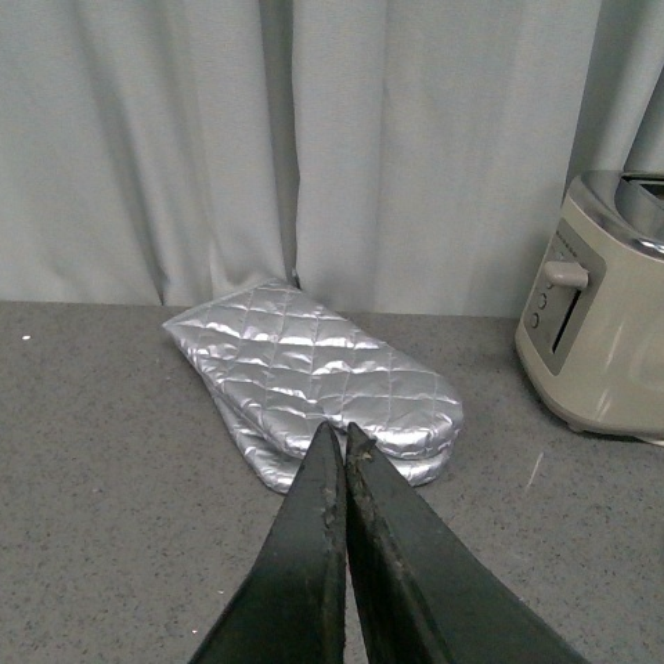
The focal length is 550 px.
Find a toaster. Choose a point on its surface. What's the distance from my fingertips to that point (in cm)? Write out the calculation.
Where the fingertips would meet: pixel (333, 440), depth ≈ 10.2 cm
Toaster: pixel (617, 335), depth ≈ 41.1 cm
Ahead = object depth - fingertip depth = 41.1 - 10.2 = 30.9 cm
Right of the fingertips ≈ 24.5 cm
Down from the fingertips ≈ -2.2 cm
Straight-line distance = sqrt(ahead^2 + right^2 + down^2) = sqrt(30.9^2 + 24.5^2 + (-2.2)^2) = 39.5 cm
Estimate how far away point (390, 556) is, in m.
0.07
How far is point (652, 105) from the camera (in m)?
0.50
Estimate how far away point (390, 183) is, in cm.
54.2
